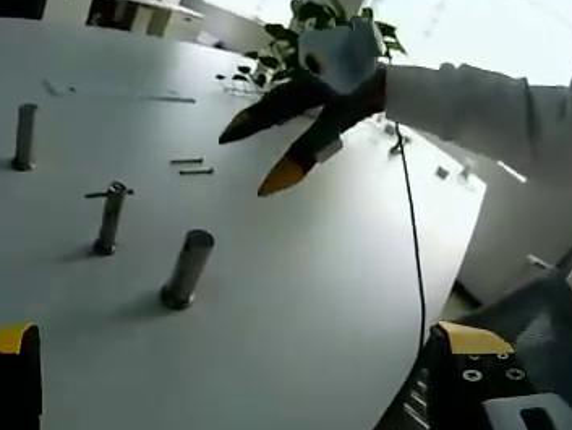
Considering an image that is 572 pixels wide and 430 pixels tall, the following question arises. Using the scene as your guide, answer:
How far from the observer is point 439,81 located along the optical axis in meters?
0.323

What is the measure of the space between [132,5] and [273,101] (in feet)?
12.766

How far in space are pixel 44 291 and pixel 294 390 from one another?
195mm

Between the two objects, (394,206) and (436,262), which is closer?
(436,262)

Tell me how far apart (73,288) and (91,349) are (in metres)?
0.052

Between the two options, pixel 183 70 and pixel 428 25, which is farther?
pixel 428 25

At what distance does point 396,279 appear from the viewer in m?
0.438

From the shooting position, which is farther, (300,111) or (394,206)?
(394,206)

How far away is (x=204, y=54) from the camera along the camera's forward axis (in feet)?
3.669

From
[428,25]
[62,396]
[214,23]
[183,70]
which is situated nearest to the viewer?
[62,396]

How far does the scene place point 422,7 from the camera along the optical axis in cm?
218.5

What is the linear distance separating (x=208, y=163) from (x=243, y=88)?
0.515 m

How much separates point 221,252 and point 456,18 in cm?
265.5

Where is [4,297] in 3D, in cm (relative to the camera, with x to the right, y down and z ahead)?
(-18.4, 6.3, 16.8)

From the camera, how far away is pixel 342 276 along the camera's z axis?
15.23 inches

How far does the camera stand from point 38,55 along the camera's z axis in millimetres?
493

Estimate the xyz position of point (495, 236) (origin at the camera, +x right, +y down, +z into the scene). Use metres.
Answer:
(1.508, 0.185, 2.132)

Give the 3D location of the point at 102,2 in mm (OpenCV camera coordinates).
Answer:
(-2058, -2471, 3011)

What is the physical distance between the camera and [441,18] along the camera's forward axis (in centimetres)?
211.6

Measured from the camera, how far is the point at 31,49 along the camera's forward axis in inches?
19.90

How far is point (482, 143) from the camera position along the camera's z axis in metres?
0.327

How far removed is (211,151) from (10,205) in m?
0.305

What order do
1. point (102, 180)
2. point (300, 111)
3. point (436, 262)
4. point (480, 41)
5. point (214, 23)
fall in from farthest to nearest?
1. point (214, 23)
2. point (480, 41)
3. point (436, 262)
4. point (300, 111)
5. point (102, 180)
